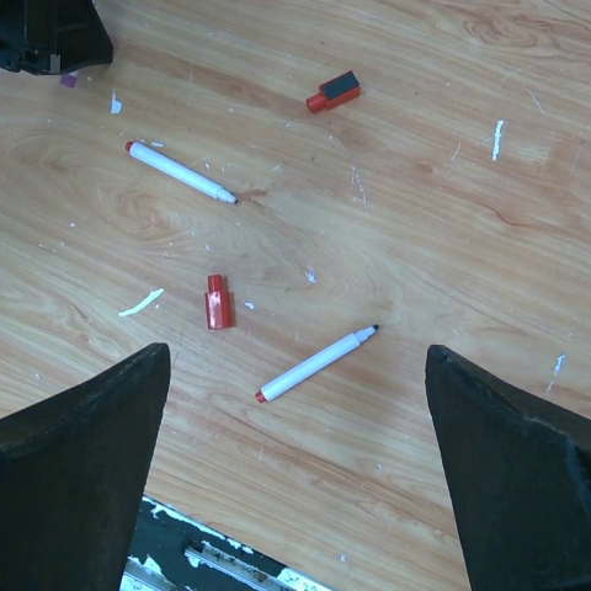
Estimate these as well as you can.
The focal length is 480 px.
Q1. Sideways, where's the red cap at (216,302) compared to the fingertips? Use a full sentence.
A1. Seen from the wrist camera, the red cap at (216,302) is offset from the fingertips by 1.8 in left.

Q2. How far does the arm still need to advance before the fingertips are even with the red cap at (216,302)? Use a full sentence.
A2. The along-axis distance from the fingertips to the red cap at (216,302) works out to 4.2 in.

Q3. Is the robot's tool lined up with the uncapped pen at (317,363), allowing 2 in of error?
A3. no

Q4. What forward advance puts the fingertips level with the uncapped pen at (317,363)? Use a full sentence.
A4. The approach depth from the fingertips to the uncapped pen at (317,363) is about 2.9 in.

